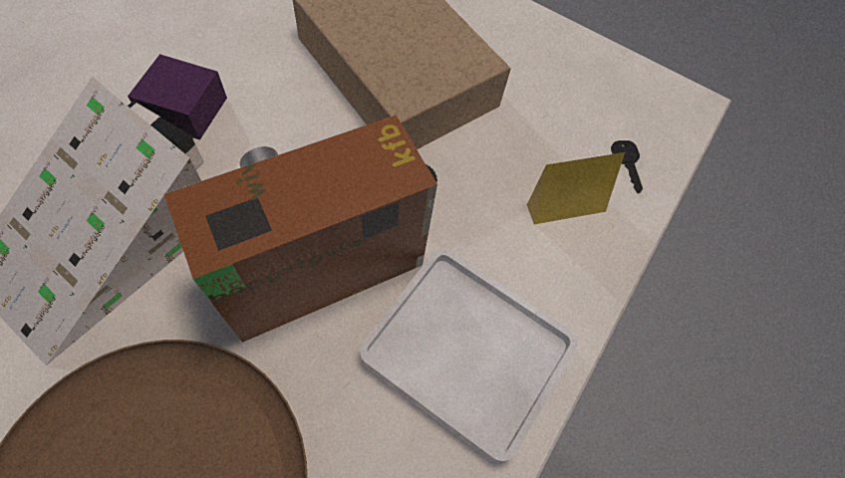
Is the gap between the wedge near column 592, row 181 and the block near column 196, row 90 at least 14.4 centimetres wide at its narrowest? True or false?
True
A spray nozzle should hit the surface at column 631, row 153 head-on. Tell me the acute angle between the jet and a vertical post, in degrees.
0
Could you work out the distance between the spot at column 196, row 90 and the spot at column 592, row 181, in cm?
30.6
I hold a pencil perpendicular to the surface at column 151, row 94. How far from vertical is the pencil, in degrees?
0
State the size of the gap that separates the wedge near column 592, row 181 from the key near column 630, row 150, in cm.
3.1
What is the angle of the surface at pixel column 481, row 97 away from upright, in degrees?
0
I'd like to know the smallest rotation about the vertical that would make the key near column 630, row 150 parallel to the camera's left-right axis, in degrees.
84
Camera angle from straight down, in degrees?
28
